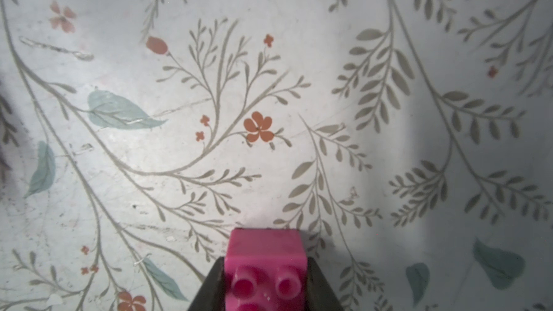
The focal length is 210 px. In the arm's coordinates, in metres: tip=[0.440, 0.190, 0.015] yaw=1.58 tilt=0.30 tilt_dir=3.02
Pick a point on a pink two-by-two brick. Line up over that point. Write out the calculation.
Pink two-by-two brick: at (266, 278)
Where the gripper would land: (268, 270)
Error right in the image ≈ -0.001 m
Error up in the image ≈ 0.007 m (measured in the arm's xy plane; from this camera angle, the point appears below the landing spot)
Image right, in the arm's axes = (cos(yaw), sin(yaw)) = (cos(1.58), sin(1.58)) = (-0.009, 1.000)
Image up, in the arm's axes = (-sin(yaw), cos(yaw)) = (-1.000, -0.009)
Move = error right × image right + error up × image up = -0.001 × (-0.009, 1.000) + 0.007 × (-1.000, -0.009) = (-0.007, -0.001) m
Target = tip + move = (0.440, 0.190) + (-0.007, -0.001) = (0.433, 0.189) m
Length of the move = √((-0.007)² + (-0.001)²) = 0.007 m
Lined up before moving (within 0.02 m)? 0.007 < 0.02, so yes
